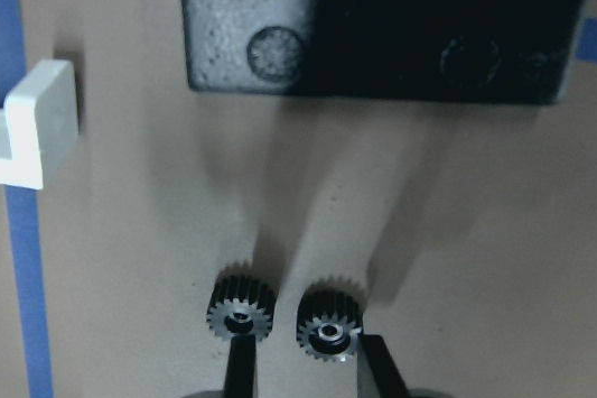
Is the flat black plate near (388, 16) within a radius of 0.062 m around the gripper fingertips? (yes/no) no
